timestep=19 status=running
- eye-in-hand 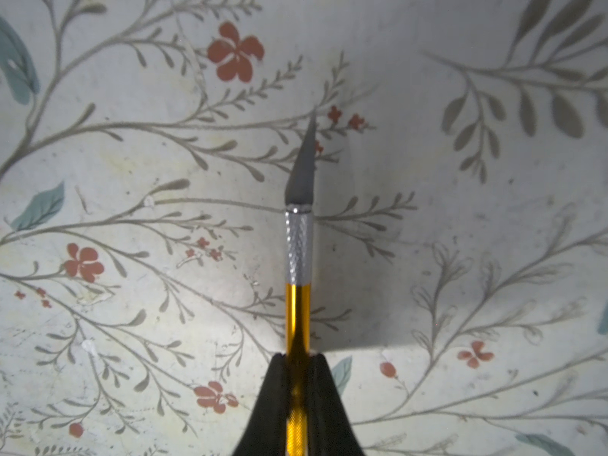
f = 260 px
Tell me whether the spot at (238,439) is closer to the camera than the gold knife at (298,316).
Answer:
no
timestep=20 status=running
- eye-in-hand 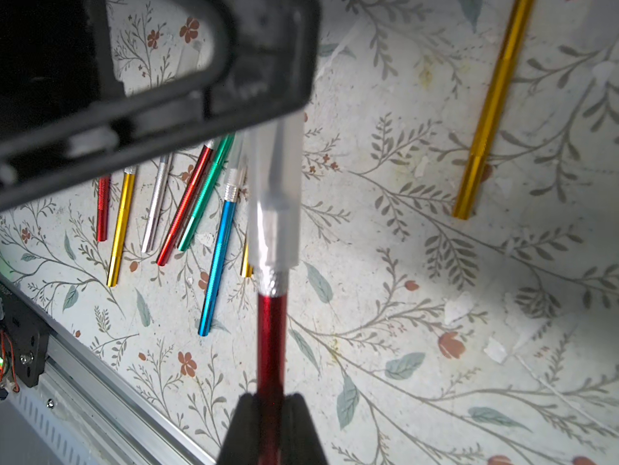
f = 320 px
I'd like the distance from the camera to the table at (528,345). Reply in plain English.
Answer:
The camera sees the table at (528,345) at a depth of 0.16 m.
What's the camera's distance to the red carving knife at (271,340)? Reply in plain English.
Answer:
The red carving knife at (271,340) lies at roughly 0.08 m from the camera.
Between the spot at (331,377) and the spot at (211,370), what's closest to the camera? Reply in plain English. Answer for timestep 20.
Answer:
The nearer to the camera, of the spot at (331,377) and the spot at (211,370), is the spot at (331,377).
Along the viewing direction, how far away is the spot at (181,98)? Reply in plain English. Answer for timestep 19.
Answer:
The spot at (181,98) appears at a camera distance of 0.08 m.
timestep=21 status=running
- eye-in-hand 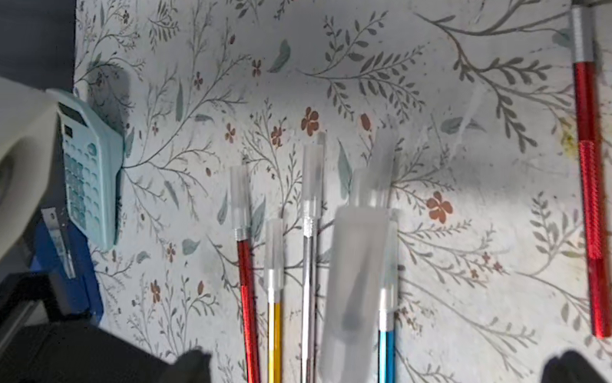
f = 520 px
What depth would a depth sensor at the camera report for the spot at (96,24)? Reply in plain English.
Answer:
The scene depth at the spot at (96,24) is 0.60 m.
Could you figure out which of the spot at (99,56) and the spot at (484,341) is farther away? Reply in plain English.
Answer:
Of the pair the spot at (99,56) and the spot at (484,341), the one farther out is the spot at (99,56).
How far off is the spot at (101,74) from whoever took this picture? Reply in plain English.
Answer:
From where the picture was taken, the spot at (101,74) is about 0.59 m away.
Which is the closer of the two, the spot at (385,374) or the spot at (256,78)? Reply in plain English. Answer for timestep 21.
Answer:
Of the spot at (385,374) and the spot at (256,78), the lower depth value goes to the spot at (385,374).
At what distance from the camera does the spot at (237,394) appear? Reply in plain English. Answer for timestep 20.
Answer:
From the lens, the spot at (237,394) is about 0.22 m away.
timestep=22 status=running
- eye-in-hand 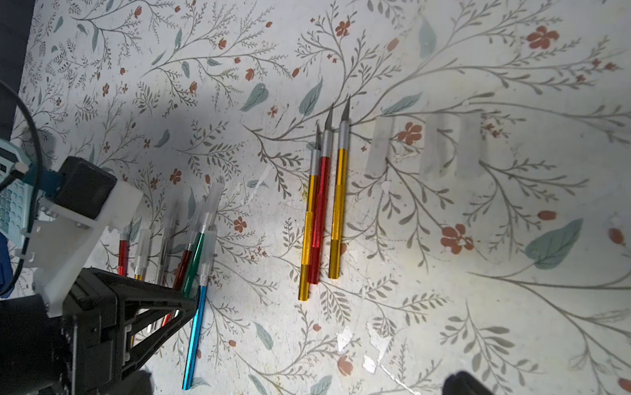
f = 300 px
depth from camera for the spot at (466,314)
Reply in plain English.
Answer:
The spot at (466,314) appears at a camera distance of 0.19 m.
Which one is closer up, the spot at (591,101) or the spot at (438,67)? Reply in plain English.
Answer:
Between the spot at (591,101) and the spot at (438,67), the one that comes first in depth is the spot at (591,101).
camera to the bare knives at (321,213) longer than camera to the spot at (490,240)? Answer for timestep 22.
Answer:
yes
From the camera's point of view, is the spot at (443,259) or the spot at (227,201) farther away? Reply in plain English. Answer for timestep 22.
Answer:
Looking at the spot at (227,201) and the spot at (443,259), the one further back is the spot at (227,201).
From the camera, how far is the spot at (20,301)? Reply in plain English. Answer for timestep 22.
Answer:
The spot at (20,301) sits 0.18 m from the camera.
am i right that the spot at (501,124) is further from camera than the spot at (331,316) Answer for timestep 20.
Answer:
no
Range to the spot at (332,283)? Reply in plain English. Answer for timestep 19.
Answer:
From the look of it, the spot at (332,283) is 0.09 m from the camera.
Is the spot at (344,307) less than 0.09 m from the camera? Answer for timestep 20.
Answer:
no
